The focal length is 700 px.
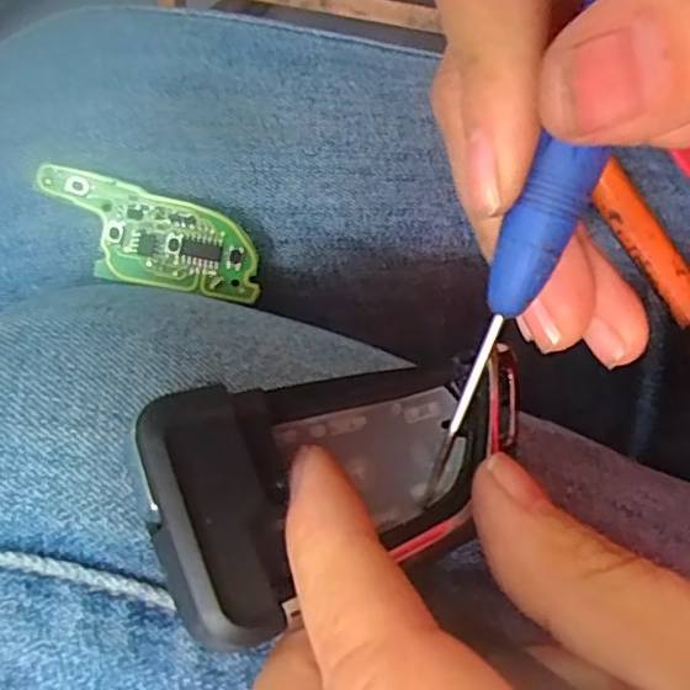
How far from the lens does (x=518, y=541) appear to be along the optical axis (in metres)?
0.108

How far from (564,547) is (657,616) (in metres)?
0.016

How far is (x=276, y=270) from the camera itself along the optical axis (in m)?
0.181

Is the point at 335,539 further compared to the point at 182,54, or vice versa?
the point at 182,54

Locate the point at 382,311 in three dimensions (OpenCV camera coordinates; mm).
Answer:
(10, -9, 195)

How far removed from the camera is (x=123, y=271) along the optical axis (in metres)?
0.163

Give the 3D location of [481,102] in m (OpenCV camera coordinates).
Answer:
(0.020, -0.036, 0.106)

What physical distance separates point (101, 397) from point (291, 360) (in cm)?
3.8

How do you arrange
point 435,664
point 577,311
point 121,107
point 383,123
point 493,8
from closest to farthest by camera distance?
point 435,664
point 493,8
point 577,311
point 121,107
point 383,123

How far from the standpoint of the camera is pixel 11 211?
0.560 feet

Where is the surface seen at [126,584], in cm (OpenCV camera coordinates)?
(-3.5, 3.8, 11.2)

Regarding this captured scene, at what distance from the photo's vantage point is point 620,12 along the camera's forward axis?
91 millimetres

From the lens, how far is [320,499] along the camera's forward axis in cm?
9.9

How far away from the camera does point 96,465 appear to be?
11.8 cm

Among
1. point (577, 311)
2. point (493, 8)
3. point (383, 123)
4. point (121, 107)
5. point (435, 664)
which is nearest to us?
point (435, 664)

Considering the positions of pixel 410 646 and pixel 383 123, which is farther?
pixel 383 123

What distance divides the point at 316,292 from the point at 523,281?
0.083 metres

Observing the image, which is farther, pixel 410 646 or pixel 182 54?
pixel 182 54

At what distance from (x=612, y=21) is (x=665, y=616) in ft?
0.258

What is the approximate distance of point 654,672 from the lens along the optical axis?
0.089m

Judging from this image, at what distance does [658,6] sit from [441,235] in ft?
0.345

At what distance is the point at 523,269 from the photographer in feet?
0.367

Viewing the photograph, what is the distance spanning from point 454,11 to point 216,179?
8.2 centimetres
